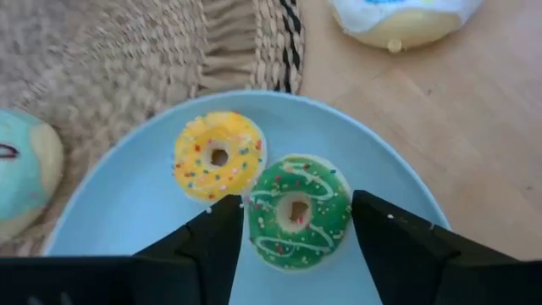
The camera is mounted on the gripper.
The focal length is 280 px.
how far the light blue plate at (127, 211) from the small yellow donut at (218, 157)
Report lengths in mm.
Answer:
approx 59 mm
Depth reading at the light blue plate at (127, 211), in mm?
Answer:
That's 143 mm.
What's the distance from my viewpoint to the small yellow donut at (218, 157), in mm?
Answer:
Roughly 131 mm.
